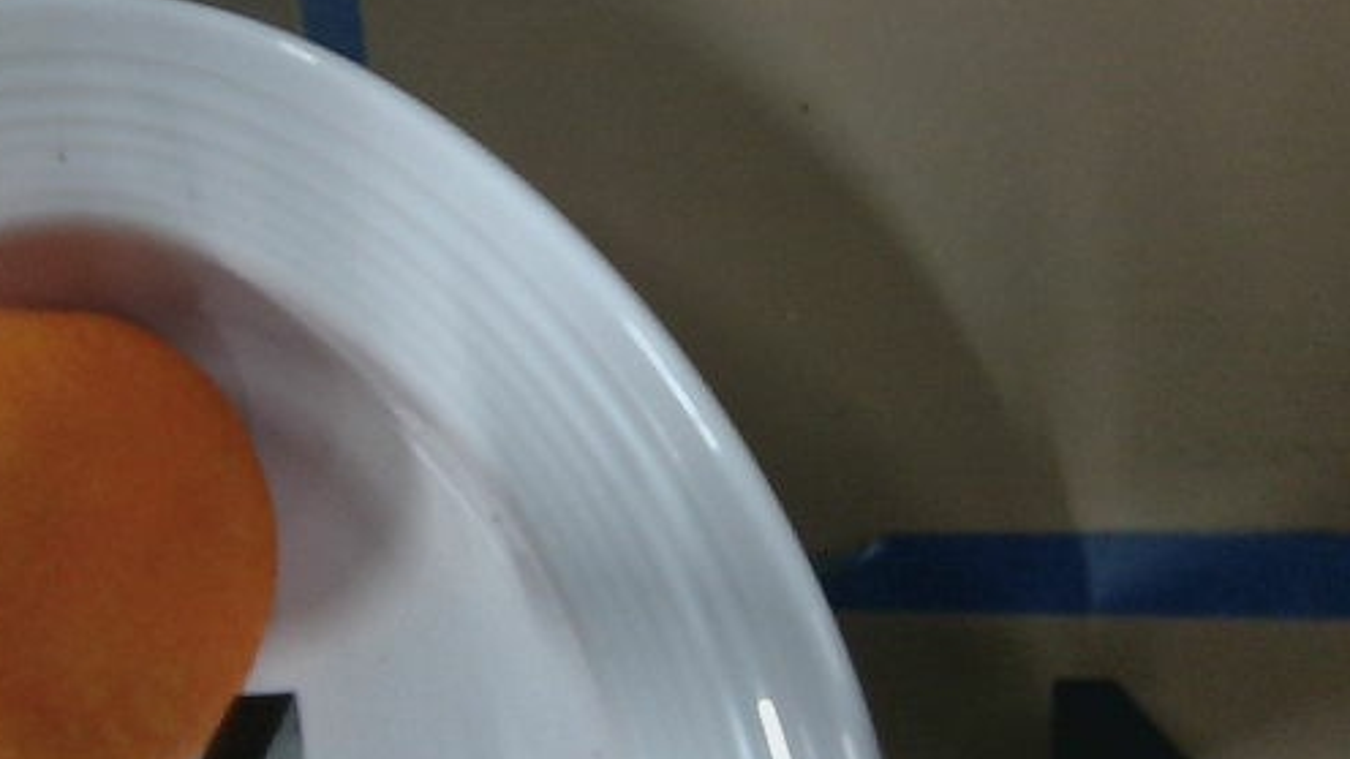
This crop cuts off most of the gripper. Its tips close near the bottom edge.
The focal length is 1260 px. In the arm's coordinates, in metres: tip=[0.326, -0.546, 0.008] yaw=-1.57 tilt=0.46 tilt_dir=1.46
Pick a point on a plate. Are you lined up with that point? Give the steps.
Plate: pixel (553, 640)
Going straight down, the gripper lands at: (670, 725)
Error right in the picture ≈ -0.013 m
Error up in the picture ≈ 0.012 m
Picture right, in the arm's axes = (cos(yaw), sin(yaw)) = (cos(-1.57), sin(-1.57)) = (0.001, -1.000)
Picture up, in the arm's axes = (-sin(yaw), cos(yaw)) = (1.000, 0.001)
Move = error right · picture right + error up · picture up = -0.013 · (0.001, -1.000) + 0.012 · (1.000, 0.001) = (0.012, 0.013) m
Target = tip + move = (0.326, -0.546) + (0.012, 0.013) = (0.338, -0.533) m
Length of the move = √(0.012² + 0.013²) = 0.018 m
Lined up (within 0.02 m)? 0.018 < 0.02, so yes
